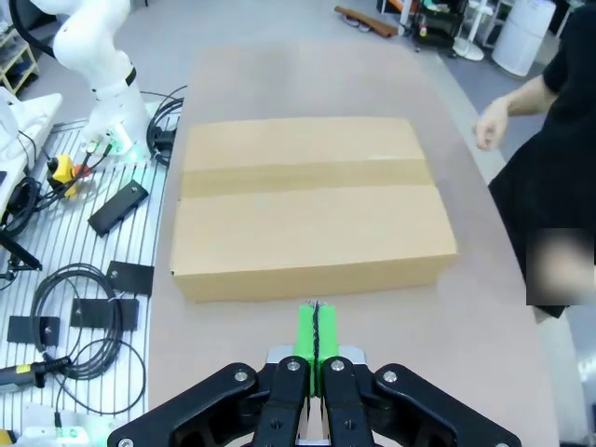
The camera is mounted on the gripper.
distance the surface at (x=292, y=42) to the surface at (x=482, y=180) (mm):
610
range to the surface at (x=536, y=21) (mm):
1889
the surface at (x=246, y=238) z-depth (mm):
386
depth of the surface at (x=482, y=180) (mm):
593
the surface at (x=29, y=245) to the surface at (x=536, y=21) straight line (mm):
3415
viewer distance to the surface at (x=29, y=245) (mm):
637
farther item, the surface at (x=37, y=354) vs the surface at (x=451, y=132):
surface at (x=451, y=132)
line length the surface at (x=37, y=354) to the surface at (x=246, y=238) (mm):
537
